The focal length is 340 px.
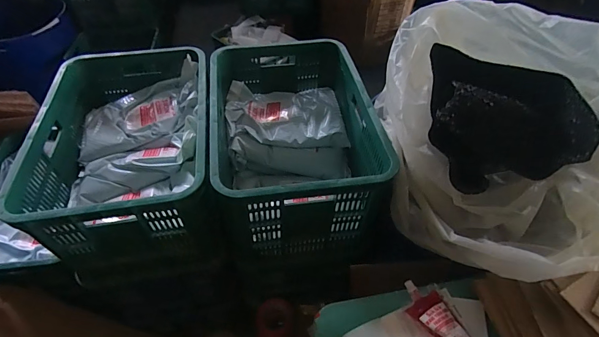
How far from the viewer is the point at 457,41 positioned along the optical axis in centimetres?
71.8

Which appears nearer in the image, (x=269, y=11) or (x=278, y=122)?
(x=278, y=122)

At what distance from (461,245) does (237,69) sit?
0.724m

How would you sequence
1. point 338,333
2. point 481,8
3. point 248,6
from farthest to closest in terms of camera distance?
point 248,6 > point 481,8 > point 338,333

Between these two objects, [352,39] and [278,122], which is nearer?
[278,122]

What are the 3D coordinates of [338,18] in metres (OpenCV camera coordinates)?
(0.251, -0.988, 2.251)

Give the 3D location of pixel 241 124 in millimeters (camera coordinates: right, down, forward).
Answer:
(-160, -121, 920)

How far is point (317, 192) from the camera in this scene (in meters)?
0.638

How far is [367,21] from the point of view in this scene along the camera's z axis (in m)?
2.168

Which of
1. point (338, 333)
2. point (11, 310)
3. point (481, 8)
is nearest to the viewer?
point (338, 333)

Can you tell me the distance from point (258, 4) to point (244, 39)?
261 mm

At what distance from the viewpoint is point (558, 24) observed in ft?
2.109

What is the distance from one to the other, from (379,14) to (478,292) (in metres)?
1.920

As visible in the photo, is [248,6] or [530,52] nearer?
[530,52]

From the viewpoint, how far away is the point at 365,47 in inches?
90.63

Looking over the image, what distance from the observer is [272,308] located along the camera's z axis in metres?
0.972

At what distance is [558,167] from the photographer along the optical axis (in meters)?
0.610

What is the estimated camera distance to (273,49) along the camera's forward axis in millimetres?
968

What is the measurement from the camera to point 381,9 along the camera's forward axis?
2120 mm

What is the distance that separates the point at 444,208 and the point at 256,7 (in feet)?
6.739

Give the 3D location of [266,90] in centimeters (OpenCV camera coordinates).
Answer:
(-10.1, -23.9, 103.2)

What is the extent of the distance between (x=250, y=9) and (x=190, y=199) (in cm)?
198.2

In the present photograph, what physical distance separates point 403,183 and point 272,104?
0.490 metres
